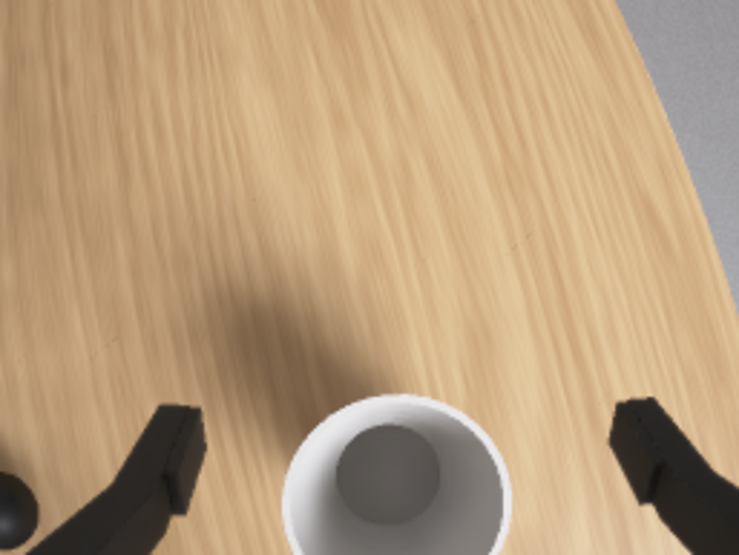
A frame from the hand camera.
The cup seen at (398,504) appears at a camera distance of 333mm.
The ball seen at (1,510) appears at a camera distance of 295mm.
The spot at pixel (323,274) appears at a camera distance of 358mm.
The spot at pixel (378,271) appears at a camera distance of 358mm.
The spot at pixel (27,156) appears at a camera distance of 368mm.
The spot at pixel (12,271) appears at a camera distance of 356mm.
